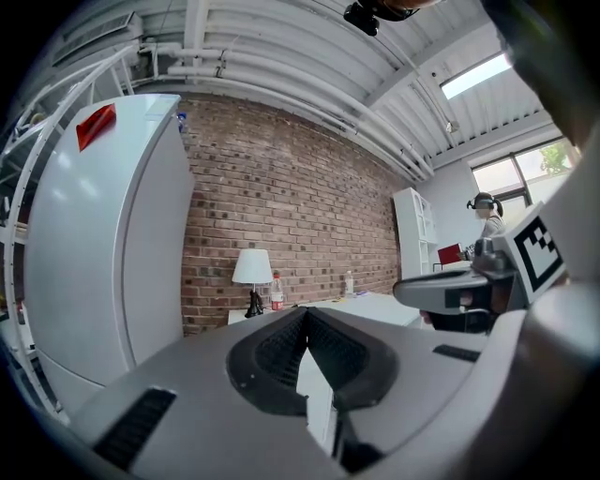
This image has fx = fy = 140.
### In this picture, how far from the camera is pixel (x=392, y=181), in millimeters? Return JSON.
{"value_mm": 1787}

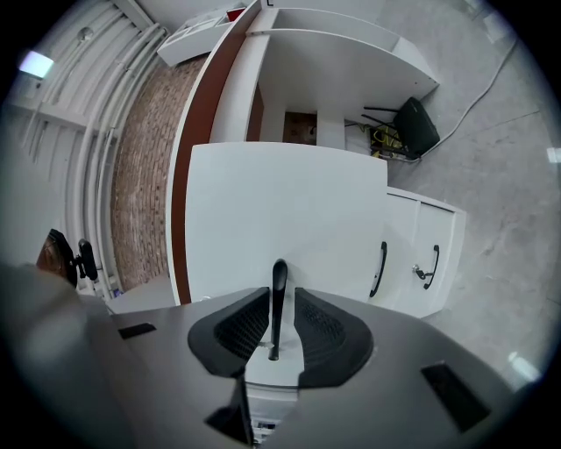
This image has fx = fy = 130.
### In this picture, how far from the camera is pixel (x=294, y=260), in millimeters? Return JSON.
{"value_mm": 98}

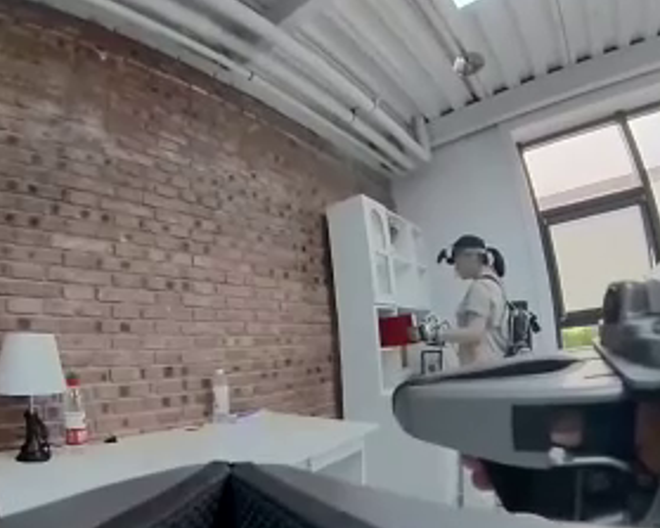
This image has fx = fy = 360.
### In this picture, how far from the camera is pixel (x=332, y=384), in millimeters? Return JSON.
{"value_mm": 2054}

